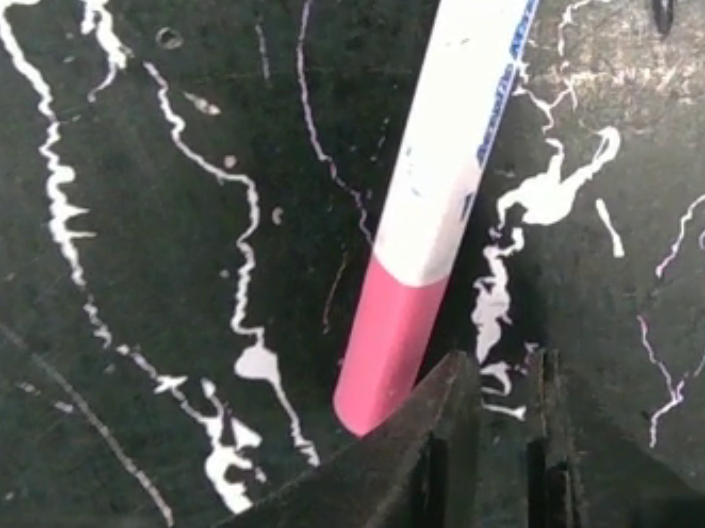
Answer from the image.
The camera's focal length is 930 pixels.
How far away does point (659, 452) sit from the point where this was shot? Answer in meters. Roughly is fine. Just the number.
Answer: 0.17
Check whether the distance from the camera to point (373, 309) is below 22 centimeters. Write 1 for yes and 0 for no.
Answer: 1
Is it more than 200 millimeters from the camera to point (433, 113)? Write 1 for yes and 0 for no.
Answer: 0
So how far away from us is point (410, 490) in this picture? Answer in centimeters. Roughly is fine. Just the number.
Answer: 10
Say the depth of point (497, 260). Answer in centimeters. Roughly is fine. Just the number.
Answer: 15
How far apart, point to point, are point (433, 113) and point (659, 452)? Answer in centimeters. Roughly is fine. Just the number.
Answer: 8
